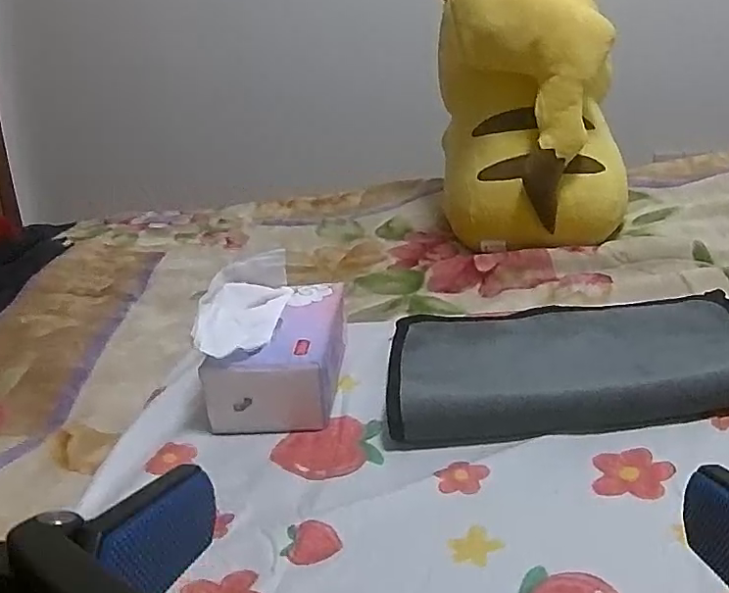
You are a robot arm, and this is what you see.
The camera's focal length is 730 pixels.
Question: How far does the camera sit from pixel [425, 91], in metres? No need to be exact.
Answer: Somewhere near 1.80 m.

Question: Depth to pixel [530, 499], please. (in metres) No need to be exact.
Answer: 0.42 m, roughly.

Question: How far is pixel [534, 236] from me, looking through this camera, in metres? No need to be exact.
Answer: It's roughly 0.85 m from the lens.

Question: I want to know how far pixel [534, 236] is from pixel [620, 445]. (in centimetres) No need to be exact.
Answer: I get 43 cm.

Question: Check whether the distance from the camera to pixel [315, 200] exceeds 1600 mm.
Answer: no

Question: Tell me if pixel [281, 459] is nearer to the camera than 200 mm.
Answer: no

